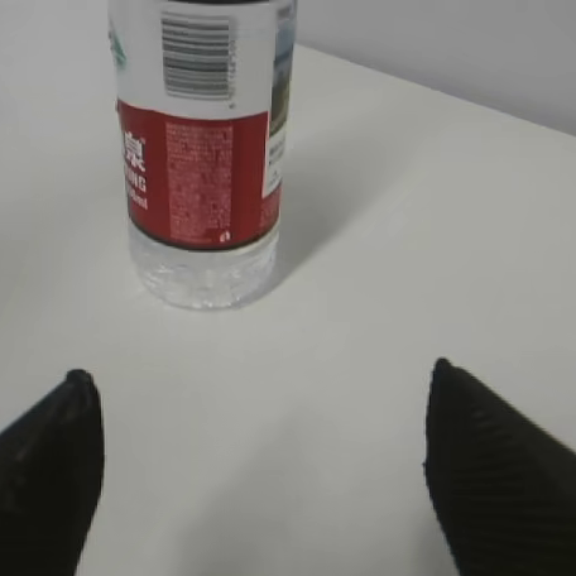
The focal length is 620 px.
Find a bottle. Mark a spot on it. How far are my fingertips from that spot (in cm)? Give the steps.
Where the fingertips would meet: at (265, 410), depth ≈ 12.1 cm
Bottle: at (202, 66), depth ≈ 18.6 cm
Ahead = object depth - fingertip depth = 18.6 - 12.1 = 6.5 cm
Right of the fingertips ≈ -2.0 cm
Down from the fingertips ≈ -9.0 cm
Distance = √(ahead² + right² + down²) = √(6.5² + (-2.0)² + (-9.0)²) = 11.3 cm
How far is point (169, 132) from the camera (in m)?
0.20
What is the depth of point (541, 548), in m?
0.08
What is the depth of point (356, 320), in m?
0.26
